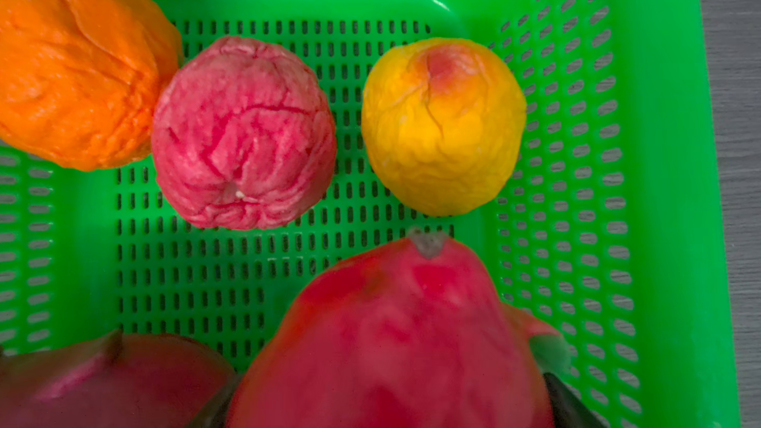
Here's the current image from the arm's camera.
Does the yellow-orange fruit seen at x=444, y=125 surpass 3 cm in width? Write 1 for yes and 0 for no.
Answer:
1
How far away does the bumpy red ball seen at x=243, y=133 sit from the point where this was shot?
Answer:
11.1 cm.
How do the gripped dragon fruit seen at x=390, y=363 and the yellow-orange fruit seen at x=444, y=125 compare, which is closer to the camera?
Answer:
The gripped dragon fruit, I think.
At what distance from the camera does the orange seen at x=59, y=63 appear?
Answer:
Maybe 11.1 cm.
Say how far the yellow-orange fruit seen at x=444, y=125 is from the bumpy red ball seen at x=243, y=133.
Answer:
That's roughly 6.5 cm.
